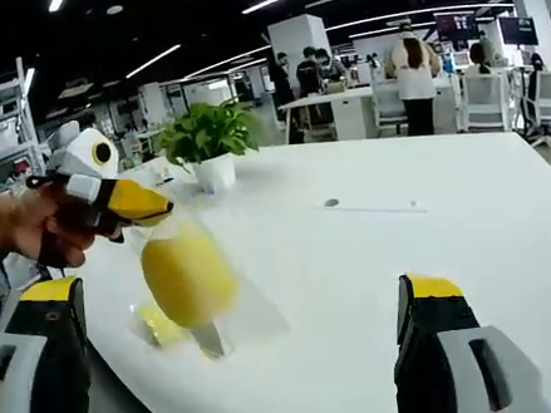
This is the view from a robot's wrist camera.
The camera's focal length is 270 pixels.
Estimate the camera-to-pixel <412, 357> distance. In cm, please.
6.9 centimetres
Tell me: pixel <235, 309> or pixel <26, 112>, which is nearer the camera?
pixel <235, 309>
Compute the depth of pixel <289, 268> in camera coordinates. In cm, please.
48.9 centimetres
